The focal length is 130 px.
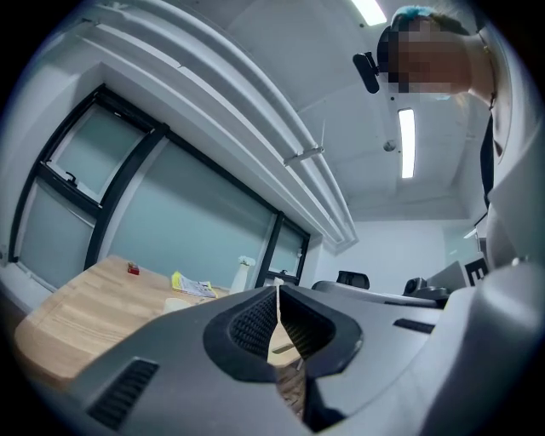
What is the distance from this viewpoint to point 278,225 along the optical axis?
1744 mm

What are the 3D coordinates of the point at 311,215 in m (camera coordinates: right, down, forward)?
(0.584, -0.071, 1.976)

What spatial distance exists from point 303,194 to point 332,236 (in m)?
1.48

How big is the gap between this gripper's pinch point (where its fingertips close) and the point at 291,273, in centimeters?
214.7

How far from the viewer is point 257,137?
104.0cm

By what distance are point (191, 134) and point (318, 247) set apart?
7.601 ft

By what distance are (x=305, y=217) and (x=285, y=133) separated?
3.848ft

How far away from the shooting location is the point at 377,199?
268.8 cm

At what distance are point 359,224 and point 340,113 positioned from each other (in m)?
2.38

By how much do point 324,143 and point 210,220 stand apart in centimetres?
225.6

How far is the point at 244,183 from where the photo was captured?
1407 mm

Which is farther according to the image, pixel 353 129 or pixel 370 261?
pixel 370 261

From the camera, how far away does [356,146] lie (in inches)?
74.92

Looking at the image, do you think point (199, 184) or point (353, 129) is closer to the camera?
point (199, 184)

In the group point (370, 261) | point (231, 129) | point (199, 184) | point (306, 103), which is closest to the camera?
point (231, 129)

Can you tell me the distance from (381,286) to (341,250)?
3.795 ft

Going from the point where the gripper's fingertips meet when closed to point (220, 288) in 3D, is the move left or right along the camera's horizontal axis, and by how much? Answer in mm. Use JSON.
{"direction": "left", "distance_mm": 413}

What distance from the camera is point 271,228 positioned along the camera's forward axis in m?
1.75

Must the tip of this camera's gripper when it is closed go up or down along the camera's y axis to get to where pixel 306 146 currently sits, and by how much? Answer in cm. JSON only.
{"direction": "up", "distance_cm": 66.1}

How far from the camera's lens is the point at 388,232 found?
2.23m

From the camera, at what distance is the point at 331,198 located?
1.62 meters

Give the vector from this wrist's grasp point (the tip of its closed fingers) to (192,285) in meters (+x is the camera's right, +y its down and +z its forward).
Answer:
(-0.490, 0.340, 0.529)

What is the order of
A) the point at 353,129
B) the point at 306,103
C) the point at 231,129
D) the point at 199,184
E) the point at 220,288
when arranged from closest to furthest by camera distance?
1. the point at 220,288
2. the point at 231,129
3. the point at 199,184
4. the point at 306,103
5. the point at 353,129

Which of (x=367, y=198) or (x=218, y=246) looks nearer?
(x=218, y=246)

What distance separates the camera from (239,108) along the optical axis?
0.77 meters

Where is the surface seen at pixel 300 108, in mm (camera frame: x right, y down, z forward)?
(382, -1633, 1520)

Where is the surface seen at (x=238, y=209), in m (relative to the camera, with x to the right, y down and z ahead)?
(-0.398, -0.118, 1.415)
